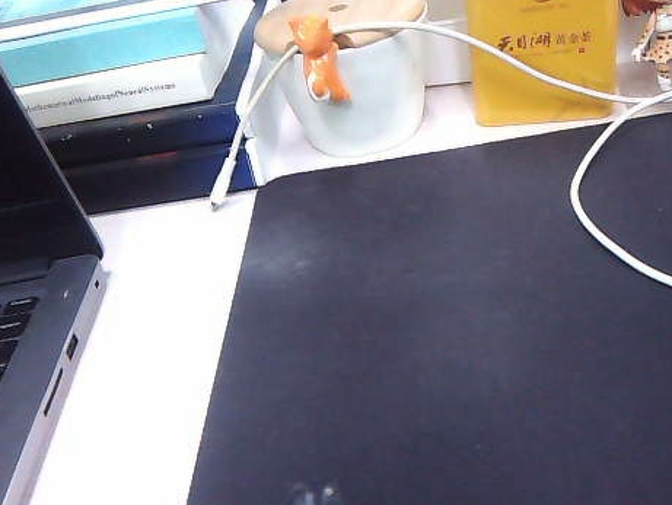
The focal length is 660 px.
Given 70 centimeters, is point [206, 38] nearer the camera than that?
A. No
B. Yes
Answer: B
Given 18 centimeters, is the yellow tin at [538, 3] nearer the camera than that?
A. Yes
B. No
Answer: B
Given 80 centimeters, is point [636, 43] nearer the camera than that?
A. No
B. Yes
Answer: B
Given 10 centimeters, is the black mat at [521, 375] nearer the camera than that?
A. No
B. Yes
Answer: A
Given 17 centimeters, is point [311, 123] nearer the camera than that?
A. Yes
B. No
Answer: B
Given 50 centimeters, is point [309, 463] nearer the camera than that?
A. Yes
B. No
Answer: A
